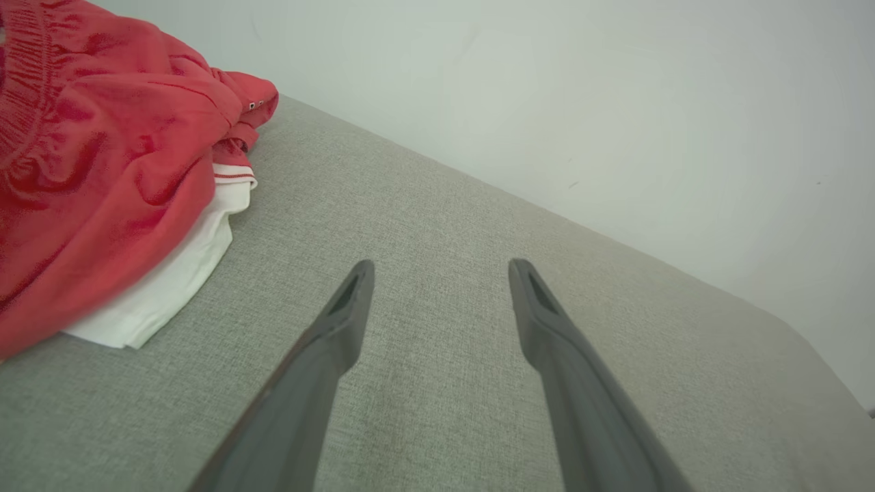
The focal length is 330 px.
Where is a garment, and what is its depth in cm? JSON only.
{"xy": [135, 315], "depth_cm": 16.0}
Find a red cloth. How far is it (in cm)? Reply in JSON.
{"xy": [123, 115], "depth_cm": 16.9}
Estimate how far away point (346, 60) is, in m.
0.525
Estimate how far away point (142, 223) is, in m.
0.162
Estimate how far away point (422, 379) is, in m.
0.199
